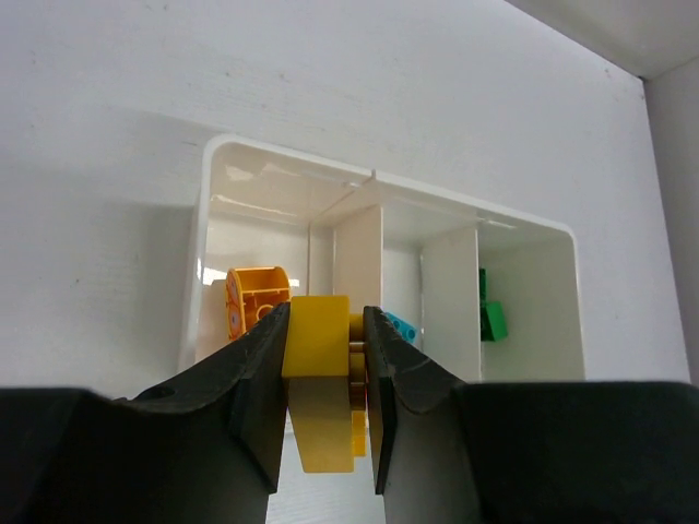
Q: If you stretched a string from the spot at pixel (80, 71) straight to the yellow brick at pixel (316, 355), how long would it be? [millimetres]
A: 258 millimetres
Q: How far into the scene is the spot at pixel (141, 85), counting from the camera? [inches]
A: 11.0 inches
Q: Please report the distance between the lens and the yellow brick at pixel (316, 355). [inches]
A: 4.9 inches
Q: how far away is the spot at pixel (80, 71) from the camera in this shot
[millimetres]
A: 263 millimetres
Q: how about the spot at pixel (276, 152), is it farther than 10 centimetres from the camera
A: yes
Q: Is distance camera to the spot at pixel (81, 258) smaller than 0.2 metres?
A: no
